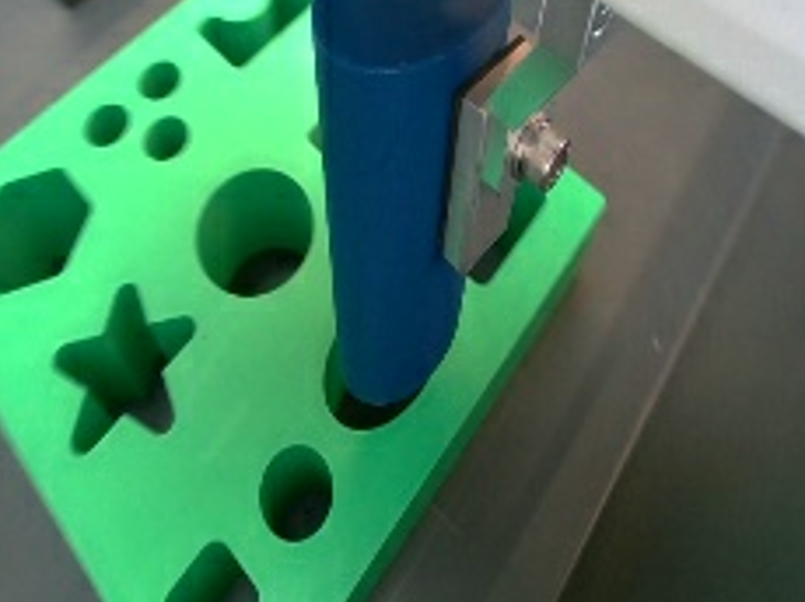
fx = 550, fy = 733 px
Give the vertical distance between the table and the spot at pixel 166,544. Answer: It's 4.9 centimetres up.
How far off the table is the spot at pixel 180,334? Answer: It's 4.1 centimetres up.
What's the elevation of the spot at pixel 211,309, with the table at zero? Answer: Its height is 4.9 centimetres.
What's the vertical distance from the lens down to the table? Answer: It's 24.8 centimetres up.
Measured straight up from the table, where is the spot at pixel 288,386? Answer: Its height is 4.9 centimetres.
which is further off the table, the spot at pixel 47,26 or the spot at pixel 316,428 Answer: The spot at pixel 316,428 is higher.
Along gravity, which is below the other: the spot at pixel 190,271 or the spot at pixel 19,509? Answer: It's the spot at pixel 19,509.
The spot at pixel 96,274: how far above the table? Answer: Its height is 5.0 centimetres.
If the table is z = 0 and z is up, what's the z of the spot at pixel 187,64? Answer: Its height is 5.0 centimetres.
